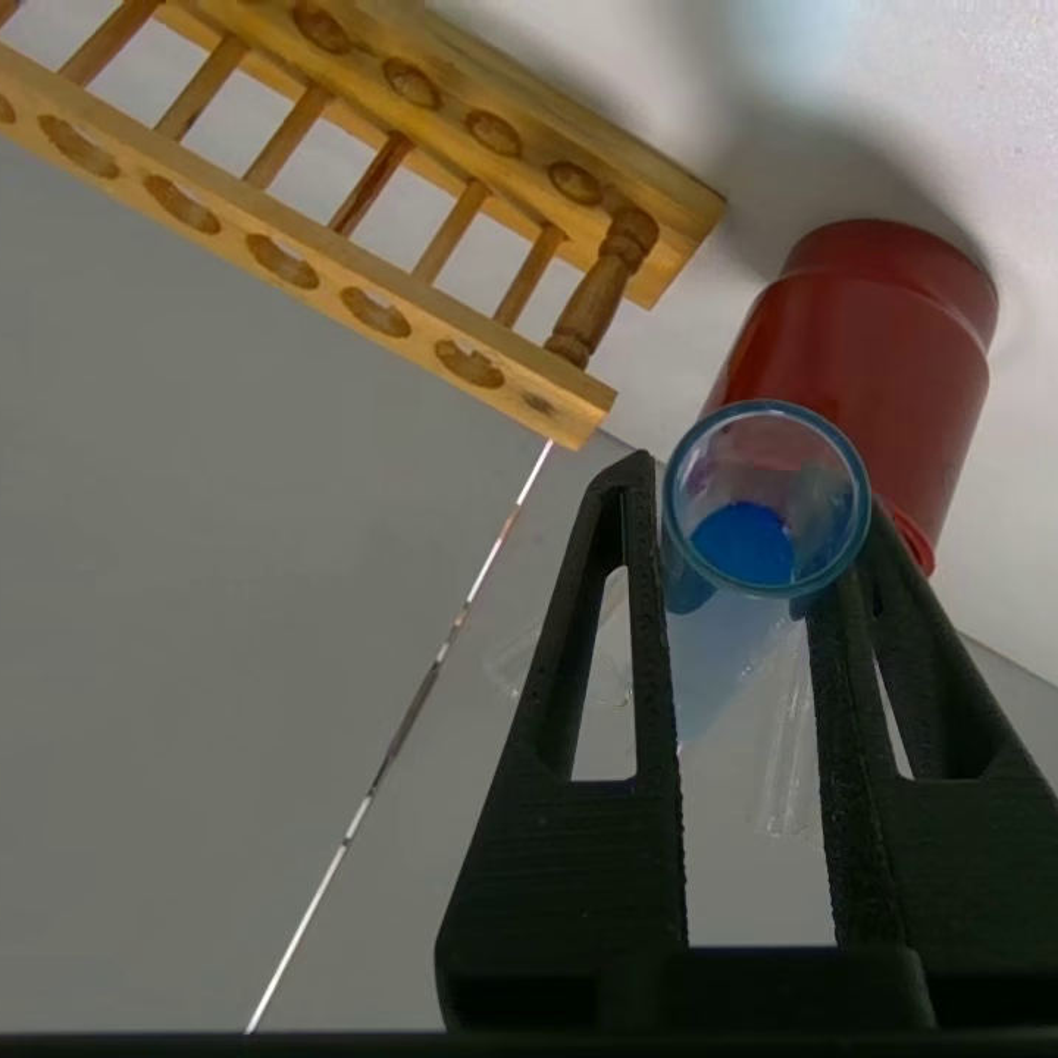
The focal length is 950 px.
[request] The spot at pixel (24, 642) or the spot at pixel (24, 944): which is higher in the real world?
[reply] The spot at pixel (24, 944).
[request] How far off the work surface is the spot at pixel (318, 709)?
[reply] 18.8 centimetres.
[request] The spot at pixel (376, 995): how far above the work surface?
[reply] 28.9 centimetres.
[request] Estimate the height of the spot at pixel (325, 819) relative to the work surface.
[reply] 23.0 centimetres.
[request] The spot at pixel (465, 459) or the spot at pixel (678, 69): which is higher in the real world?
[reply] The spot at pixel (465, 459).
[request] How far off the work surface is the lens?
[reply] 19.4 centimetres.
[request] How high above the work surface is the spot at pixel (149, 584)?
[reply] 17.0 centimetres.
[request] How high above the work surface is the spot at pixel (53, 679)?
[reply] 22.3 centimetres.
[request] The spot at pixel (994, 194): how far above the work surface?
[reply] 0.0 centimetres.
